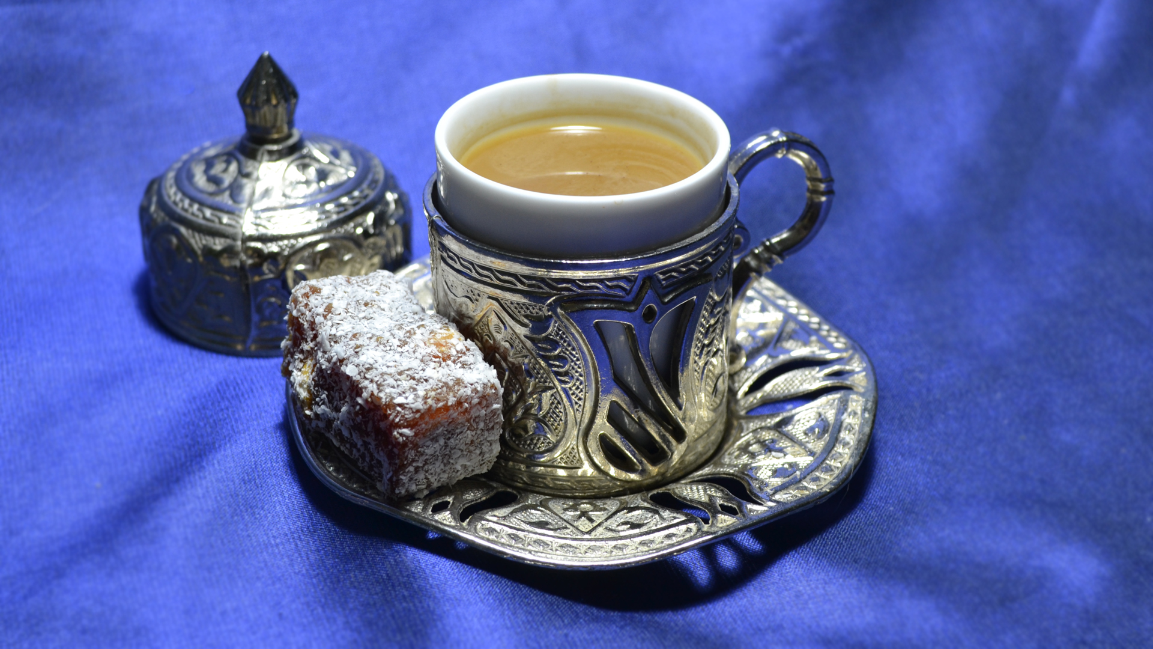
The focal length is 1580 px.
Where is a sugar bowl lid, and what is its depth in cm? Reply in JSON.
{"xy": [264, 223], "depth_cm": 36.6}
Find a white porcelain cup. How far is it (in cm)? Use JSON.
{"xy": [579, 213], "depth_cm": 29.4}
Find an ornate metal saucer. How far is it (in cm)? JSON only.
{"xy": [698, 507], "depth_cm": 31.6}
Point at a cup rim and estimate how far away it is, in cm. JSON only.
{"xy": [584, 200], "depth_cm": 29.3}
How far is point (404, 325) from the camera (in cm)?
31.6
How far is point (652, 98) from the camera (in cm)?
33.6
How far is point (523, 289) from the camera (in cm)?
30.3
